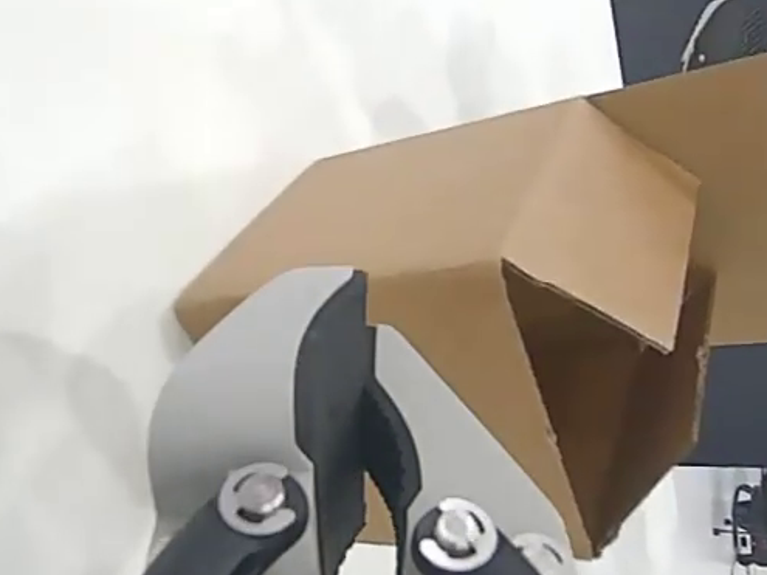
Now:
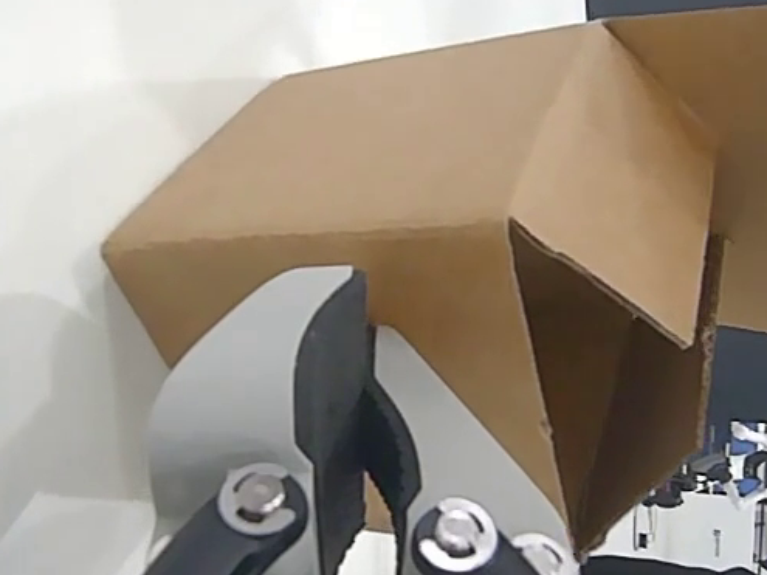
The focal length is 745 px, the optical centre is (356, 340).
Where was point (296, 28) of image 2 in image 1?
[336, 119]
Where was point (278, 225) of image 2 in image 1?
hidden
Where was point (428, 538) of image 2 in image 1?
on the gripper
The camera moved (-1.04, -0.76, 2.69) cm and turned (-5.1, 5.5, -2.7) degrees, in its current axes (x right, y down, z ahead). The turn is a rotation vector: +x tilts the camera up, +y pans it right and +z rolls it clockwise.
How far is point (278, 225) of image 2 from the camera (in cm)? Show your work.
Match in image 1: hidden, so can't triangulate
Depth by eye ≈ 13.5 cm
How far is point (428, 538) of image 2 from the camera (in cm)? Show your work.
Match in image 1: it moves with the camera, so can't triangulate
Depth by eye ≈ 8.8 cm
